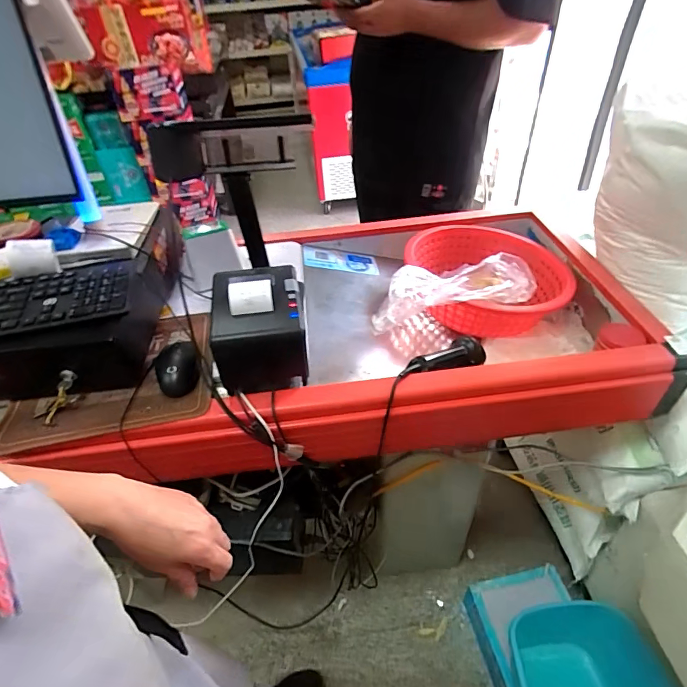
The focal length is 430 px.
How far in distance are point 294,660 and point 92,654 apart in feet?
3.486

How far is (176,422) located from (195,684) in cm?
30.9

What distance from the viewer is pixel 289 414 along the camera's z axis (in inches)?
24.28

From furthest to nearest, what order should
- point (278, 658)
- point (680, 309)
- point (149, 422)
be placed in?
point (278, 658) → point (680, 309) → point (149, 422)

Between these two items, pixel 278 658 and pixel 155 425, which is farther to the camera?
pixel 278 658

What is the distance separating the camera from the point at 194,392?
24.83 inches

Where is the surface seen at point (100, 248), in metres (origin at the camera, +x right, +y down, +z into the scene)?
(-0.415, -0.162, 0.729)

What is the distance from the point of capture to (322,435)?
2.083ft

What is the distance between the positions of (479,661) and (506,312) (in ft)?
2.956

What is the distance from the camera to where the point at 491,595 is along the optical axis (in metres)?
1.072

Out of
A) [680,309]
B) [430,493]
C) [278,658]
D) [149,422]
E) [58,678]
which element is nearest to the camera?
[58,678]

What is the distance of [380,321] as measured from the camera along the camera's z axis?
0.698m

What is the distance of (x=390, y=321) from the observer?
2.361 ft

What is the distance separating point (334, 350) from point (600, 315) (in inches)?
20.79

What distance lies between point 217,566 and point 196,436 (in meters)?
0.237

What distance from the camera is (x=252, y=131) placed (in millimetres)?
609

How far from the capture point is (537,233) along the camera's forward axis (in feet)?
3.387

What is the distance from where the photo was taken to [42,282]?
0.656 meters

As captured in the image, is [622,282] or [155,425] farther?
[622,282]

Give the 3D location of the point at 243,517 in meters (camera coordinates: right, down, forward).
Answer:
(-0.193, 0.337, 0.827)

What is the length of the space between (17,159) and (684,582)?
1.124 meters

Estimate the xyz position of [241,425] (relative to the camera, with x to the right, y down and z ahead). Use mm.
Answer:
(-147, 118, 615)

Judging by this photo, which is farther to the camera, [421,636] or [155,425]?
[421,636]
